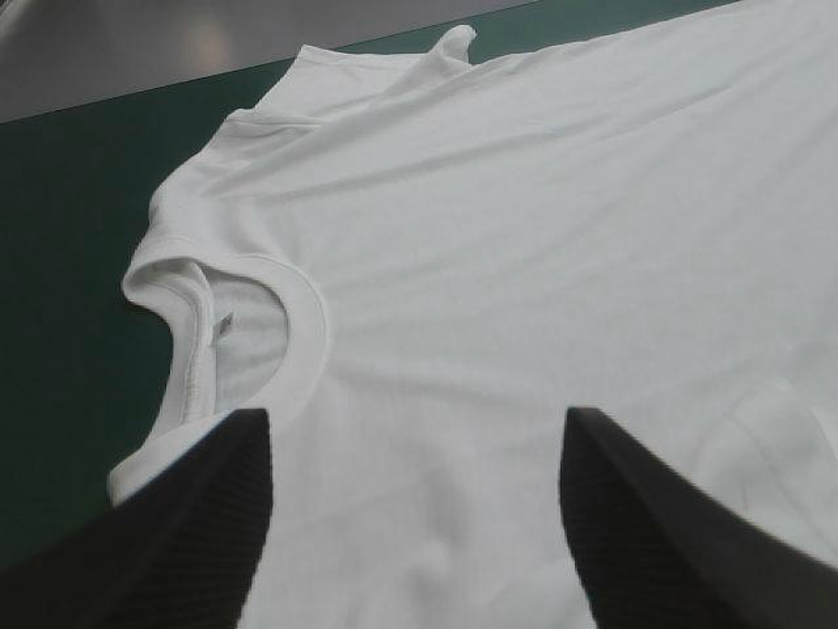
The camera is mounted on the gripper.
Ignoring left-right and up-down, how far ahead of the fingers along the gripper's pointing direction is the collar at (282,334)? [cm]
20.7

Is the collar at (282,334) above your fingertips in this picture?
Yep

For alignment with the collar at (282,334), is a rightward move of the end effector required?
Nope

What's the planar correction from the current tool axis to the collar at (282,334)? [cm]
6.9 left / 7.4 down

